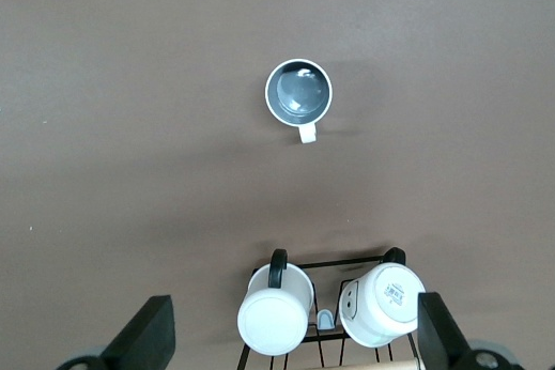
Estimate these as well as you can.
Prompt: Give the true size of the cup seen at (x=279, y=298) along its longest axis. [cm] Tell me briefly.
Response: About 12.1 centimeters, I think.

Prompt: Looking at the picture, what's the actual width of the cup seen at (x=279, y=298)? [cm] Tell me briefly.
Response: About 7.8 centimeters, judging by the image.

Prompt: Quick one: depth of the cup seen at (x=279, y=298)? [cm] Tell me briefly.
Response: 49.3 centimeters.

